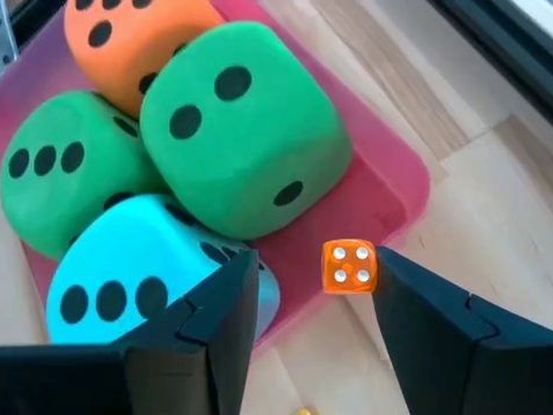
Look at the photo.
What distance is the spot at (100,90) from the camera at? 8.4 in.
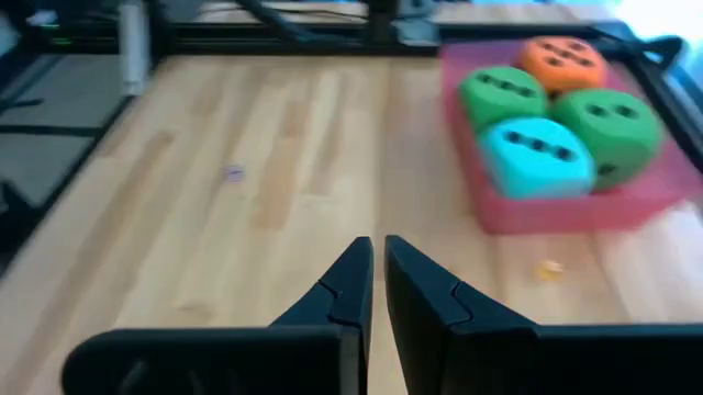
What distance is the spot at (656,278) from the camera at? 12.8 in.
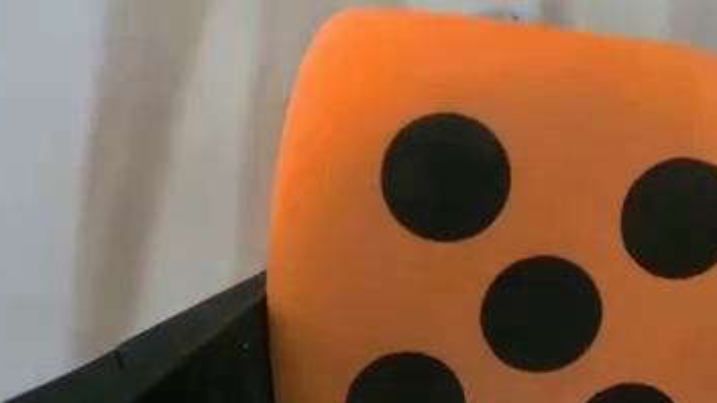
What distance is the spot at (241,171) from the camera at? 8.3 in.
